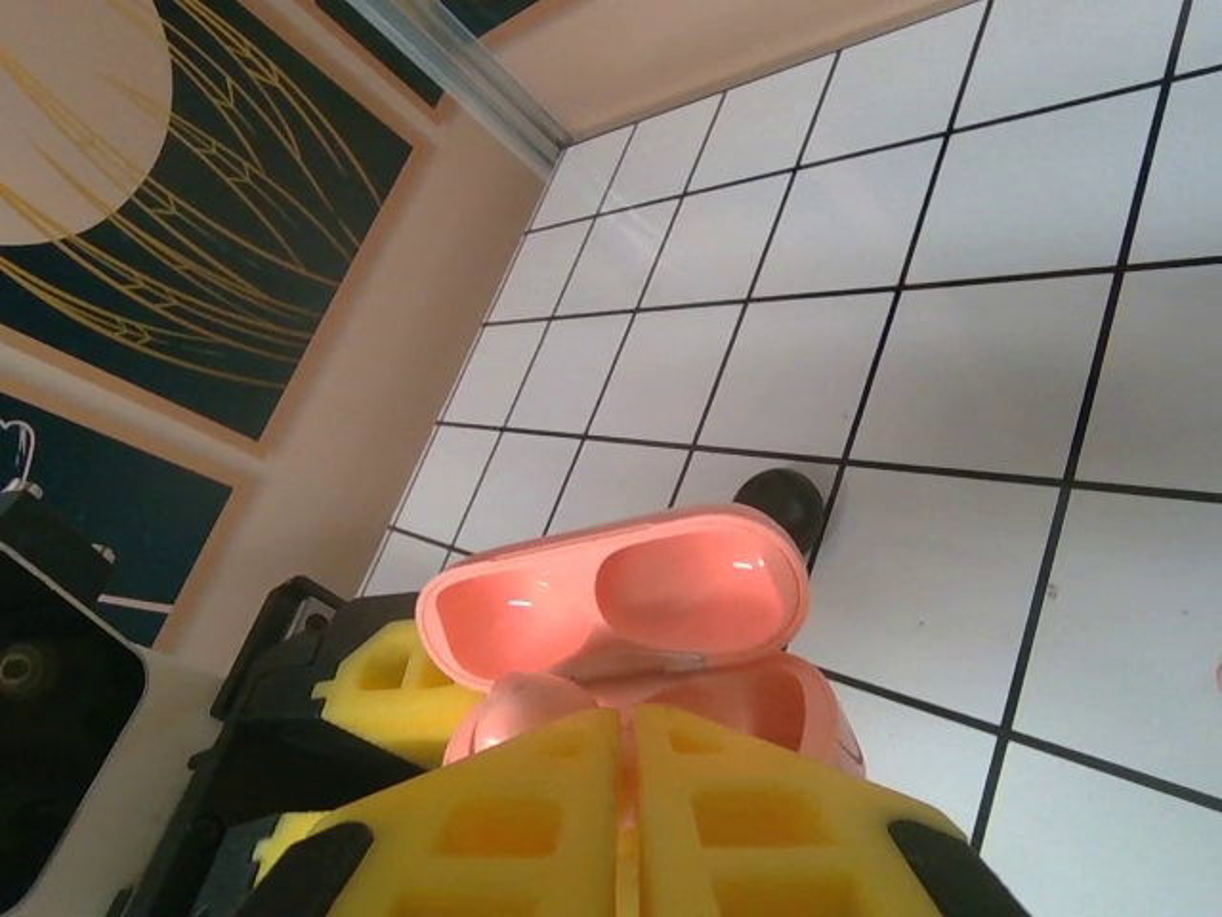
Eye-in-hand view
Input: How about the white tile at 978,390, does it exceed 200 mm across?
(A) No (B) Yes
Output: (A)
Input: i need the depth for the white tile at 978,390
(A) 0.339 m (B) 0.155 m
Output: (A)
